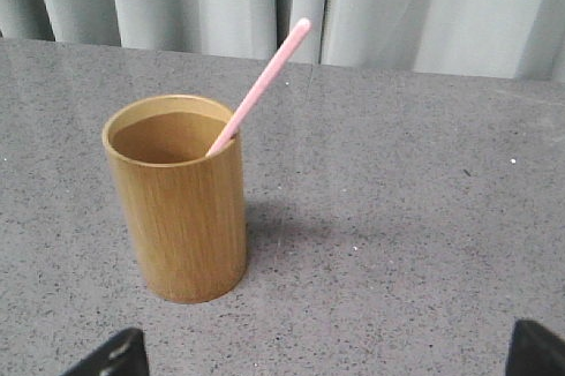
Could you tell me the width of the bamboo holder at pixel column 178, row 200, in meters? Close to 0.077 meters.
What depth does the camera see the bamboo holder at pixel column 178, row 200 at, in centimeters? It's 34.4 centimeters away.
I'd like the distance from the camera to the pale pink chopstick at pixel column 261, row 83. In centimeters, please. Roughly 31.8 centimeters.
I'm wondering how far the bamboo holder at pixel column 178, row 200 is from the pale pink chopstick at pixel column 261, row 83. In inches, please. Estimated: 3.5 inches.
